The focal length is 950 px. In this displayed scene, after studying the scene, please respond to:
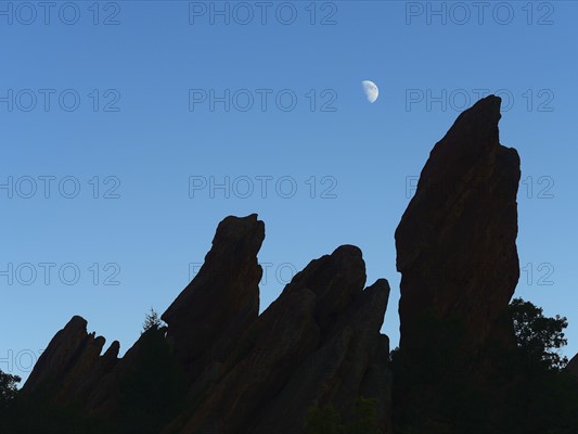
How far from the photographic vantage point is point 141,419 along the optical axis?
71.9m

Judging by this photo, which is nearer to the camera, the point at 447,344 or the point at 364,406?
the point at 364,406

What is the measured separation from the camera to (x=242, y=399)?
221ft

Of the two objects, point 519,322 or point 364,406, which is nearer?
point 364,406

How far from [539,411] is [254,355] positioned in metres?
21.5

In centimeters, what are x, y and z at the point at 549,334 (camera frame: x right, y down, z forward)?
(2054, 929, 7462)

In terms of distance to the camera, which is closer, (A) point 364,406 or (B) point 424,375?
(A) point 364,406

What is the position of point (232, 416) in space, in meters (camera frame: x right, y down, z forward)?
(-3.97, 14.00, 66.65)

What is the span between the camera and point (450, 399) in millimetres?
73484

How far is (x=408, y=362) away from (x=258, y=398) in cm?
1548

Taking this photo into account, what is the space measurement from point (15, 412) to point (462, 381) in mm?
34603

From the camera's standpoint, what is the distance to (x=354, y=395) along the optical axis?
6703 centimetres

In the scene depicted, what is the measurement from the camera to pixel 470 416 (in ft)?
235

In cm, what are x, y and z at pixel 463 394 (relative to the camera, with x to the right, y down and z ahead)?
(1348, 1369, 7304)

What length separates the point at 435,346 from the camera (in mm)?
76739

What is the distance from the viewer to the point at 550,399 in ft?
229

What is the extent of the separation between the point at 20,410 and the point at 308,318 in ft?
75.5

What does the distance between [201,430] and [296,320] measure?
491 inches

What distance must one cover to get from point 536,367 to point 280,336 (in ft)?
65.9

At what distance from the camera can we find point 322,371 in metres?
67.4

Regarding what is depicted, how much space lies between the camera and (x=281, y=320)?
7394cm
